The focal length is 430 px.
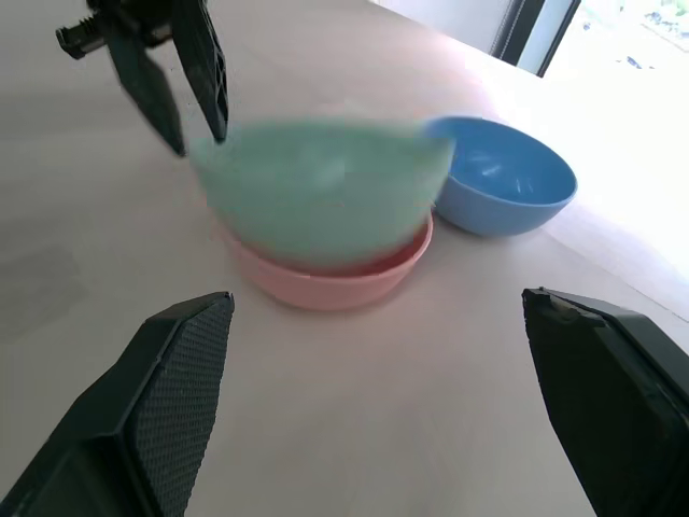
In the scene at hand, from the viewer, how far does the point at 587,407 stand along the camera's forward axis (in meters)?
0.073

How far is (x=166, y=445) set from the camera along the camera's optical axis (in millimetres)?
65

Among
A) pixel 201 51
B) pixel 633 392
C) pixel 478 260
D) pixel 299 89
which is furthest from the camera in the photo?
pixel 299 89

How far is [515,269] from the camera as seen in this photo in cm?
31.4

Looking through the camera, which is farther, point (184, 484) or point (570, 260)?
point (570, 260)

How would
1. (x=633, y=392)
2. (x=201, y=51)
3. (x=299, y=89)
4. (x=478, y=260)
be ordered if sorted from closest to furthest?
(x=633, y=392) < (x=201, y=51) < (x=478, y=260) < (x=299, y=89)

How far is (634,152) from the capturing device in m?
0.510

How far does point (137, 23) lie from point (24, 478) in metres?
0.206

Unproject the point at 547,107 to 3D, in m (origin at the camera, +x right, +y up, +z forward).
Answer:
(0.285, 0.208, 0.575)

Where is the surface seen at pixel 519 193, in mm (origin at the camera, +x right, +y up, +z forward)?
(152, 56, 357)

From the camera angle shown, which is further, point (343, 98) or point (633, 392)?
point (343, 98)

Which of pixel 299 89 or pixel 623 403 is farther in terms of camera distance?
pixel 299 89

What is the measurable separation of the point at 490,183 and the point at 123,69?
291 millimetres

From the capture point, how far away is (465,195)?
0.293m

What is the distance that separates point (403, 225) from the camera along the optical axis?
0.814 feet

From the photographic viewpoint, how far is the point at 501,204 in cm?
29.1

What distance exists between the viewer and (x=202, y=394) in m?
0.081

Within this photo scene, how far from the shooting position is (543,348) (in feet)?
0.294

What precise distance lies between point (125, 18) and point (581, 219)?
1.242ft

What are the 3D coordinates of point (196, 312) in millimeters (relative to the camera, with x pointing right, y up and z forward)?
(-28, -10, 82)

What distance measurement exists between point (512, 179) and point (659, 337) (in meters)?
0.323
